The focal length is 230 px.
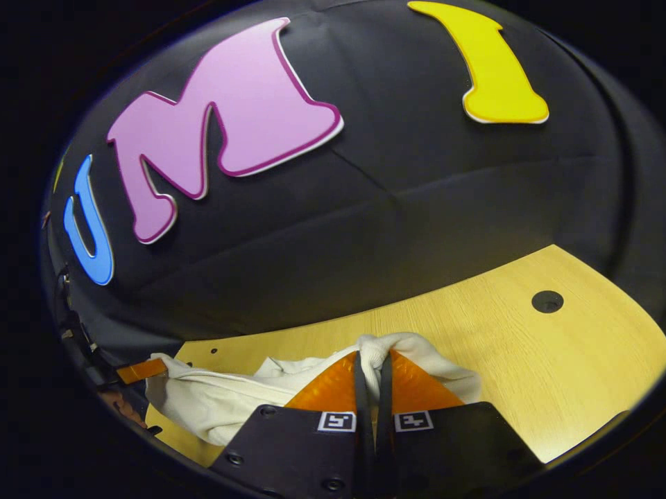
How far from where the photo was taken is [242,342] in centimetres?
46.3

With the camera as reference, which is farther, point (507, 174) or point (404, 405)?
point (507, 174)

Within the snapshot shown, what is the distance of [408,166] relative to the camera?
23.9cm

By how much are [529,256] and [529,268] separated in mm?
44

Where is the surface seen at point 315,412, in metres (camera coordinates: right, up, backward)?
(-0.010, -0.072, -0.065)

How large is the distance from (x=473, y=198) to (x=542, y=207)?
0.169m

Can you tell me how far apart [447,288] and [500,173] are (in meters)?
0.243

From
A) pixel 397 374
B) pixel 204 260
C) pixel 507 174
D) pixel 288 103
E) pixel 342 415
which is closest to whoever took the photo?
pixel 342 415

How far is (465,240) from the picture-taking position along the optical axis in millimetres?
298

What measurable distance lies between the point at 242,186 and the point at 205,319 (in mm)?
363

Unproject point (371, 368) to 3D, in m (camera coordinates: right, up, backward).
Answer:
(0.020, -0.079, -0.112)

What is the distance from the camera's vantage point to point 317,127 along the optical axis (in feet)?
0.695

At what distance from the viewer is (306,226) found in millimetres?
285

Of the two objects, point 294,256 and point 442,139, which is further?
point 294,256

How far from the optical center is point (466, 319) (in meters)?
0.273

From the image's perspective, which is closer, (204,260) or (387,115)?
(387,115)

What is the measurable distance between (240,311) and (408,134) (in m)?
0.433

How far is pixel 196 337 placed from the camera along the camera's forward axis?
0.531 m

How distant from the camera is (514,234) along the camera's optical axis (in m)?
0.288

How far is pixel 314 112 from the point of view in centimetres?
20.1

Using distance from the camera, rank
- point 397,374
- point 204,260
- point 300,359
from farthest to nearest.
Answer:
point 300,359, point 204,260, point 397,374

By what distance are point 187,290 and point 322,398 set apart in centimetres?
38.4

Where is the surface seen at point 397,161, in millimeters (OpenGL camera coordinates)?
(72, 119, -235)
